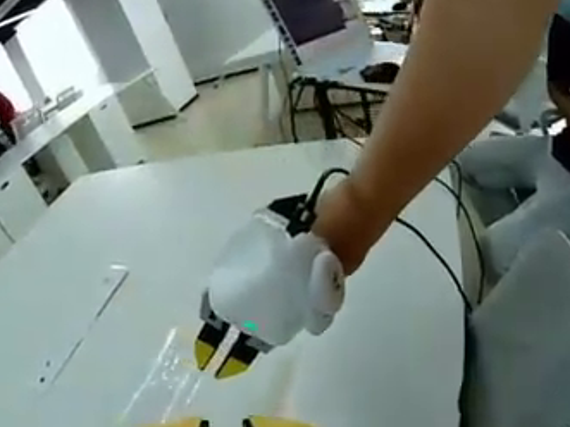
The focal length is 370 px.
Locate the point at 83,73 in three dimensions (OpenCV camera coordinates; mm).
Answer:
(-2777, -2107, 4375)

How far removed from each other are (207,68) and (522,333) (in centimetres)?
513.8

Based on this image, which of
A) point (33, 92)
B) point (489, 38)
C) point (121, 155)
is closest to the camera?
point (489, 38)

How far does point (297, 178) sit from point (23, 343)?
650 millimetres

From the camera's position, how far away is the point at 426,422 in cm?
31.0

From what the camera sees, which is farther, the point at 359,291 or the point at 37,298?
the point at 37,298

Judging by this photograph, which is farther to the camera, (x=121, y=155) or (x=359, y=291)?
(x=121, y=155)

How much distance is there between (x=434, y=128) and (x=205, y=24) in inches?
194.39

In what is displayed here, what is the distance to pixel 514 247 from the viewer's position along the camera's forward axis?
0.764 m

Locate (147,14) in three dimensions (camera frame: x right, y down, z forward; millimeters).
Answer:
(-1534, -2451, 3697)

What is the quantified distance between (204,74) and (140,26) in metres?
1.348

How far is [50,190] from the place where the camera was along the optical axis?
3.191 metres

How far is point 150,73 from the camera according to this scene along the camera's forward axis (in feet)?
12.033

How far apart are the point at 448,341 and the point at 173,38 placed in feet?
15.479

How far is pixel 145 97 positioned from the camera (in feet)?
13.189

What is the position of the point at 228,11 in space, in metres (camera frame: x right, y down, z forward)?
(-0.628, -2.652, 4.188)

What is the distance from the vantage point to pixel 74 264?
708mm

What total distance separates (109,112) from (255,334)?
3.221 meters

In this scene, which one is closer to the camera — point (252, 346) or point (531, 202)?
point (252, 346)

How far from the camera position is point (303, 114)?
306.9 centimetres

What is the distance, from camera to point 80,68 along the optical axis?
4333 millimetres

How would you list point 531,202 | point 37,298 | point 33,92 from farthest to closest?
point 33,92, point 531,202, point 37,298

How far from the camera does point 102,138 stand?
282.2 cm
